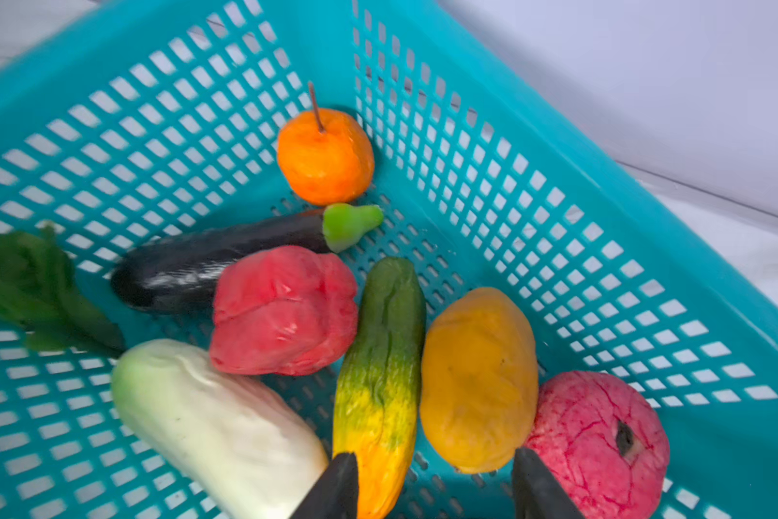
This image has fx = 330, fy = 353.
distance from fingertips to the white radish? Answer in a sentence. The Euclidean distance from the gripper fingertips to the white radish is 11.9 centimetres.
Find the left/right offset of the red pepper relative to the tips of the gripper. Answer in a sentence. Centering the tool tip on the red pepper calls for a sideways translation of 6.6 centimetres left.
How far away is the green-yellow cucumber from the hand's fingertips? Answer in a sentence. The green-yellow cucumber is located 6.1 centimetres from the end effector's fingertips.
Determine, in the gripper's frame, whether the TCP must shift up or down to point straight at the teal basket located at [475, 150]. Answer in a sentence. In the gripper's own frame, pointing straight at the teal basket located at [475, 150] requires the gripper to move up.
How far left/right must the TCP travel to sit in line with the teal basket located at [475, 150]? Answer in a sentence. To be in line with the teal basket, the fingertips should slide 2.5 centimetres right.
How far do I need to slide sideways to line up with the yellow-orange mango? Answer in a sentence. The TCP must translate sideways to align with the yellow-orange mango, by 2.1 centimetres right.
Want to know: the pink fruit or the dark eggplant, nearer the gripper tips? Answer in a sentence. Of the pink fruit and the dark eggplant, the one with less distance to the fingertips is the pink fruit.
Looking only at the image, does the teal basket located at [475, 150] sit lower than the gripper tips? No.
